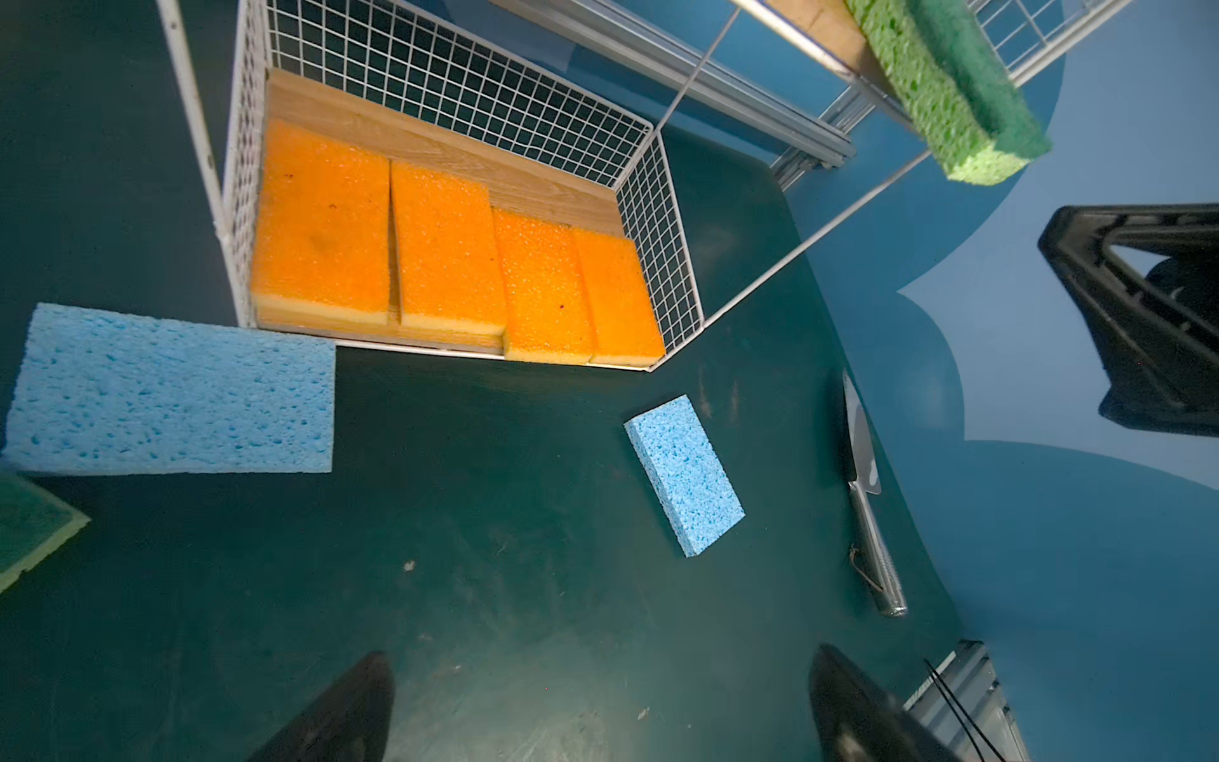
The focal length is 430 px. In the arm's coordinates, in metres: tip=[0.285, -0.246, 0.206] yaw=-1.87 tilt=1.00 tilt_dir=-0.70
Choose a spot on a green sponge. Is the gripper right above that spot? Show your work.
Green sponge: pixel (967, 106)
Spot straight below the gripper: (428, 623)
Error right in the image ≈ 0.099 m
Error up in the image ≈ 0.153 m
Image right, in the arm's axes = (cos(yaw), sin(yaw)) = (cos(-1.87), sin(-1.87)) = (-0.295, -0.956)
Image up, in the arm's axes = (-sin(yaw), cos(yaw)) = (0.956, -0.295)
Move = error right × image right + error up × image up = 0.099 × (-0.295, -0.956) + 0.153 × (0.956, -0.295) = (0.117, -0.140) m
Goal = tip + move = (0.285, -0.246) + (0.117, -0.140) = (0.402, -0.386) m
Length of the move = √(0.117² + (-0.140)²) = 0.182 m
Lined up (within 0.02 m)? 0.182 ≥ 0.02, so no
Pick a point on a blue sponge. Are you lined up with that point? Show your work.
Blue sponge: pixel (141, 395)
Spot straight below the gripper: (428, 623)
Error right in the image ≈ -0.147 m
Error up in the image ≈ 0.095 m
Image right, in the arm's axes = (cos(yaw), sin(yaw)) = (cos(-1.87), sin(-1.87)) = (-0.295, -0.956)
Image up, in the arm's axes = (-sin(yaw), cos(yaw)) = (0.956, -0.295)
Move = error right × image right + error up × image up = -0.147 × (-0.295, -0.956) + 0.095 × (0.956, -0.295) = (0.134, 0.113) m
Goal = tip + move = (0.285, -0.246) + (0.134, 0.113) = (0.419, -0.133) m
Length of the move = √(0.134² + 0.113²) = 0.175 m
Lined up (within 0.02 m)? 0.175 ≥ 0.02, so no
